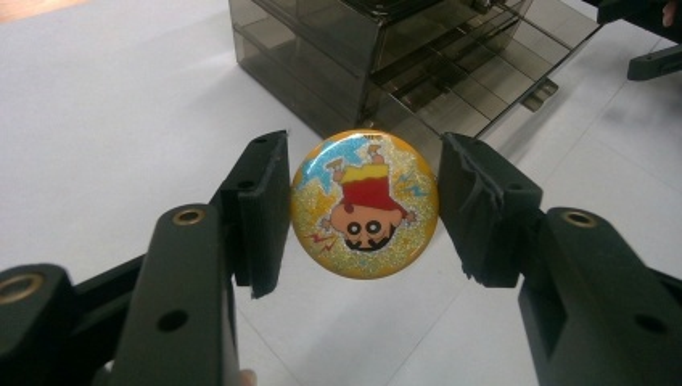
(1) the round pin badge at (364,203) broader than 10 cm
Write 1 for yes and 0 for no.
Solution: 0
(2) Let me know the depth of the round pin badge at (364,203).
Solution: 94 mm
